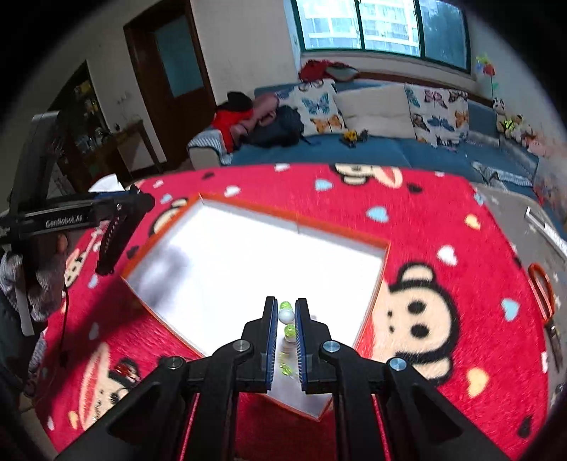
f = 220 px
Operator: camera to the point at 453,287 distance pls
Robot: Maybe 18.8 cm.
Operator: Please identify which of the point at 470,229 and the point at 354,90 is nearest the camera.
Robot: Pretty sure it's the point at 470,229.
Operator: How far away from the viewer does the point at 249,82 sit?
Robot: Maybe 151.0 cm.
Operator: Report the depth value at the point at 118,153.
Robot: About 212.5 cm from the camera.
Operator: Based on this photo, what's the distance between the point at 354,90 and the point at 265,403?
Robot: roughly 176.2 cm
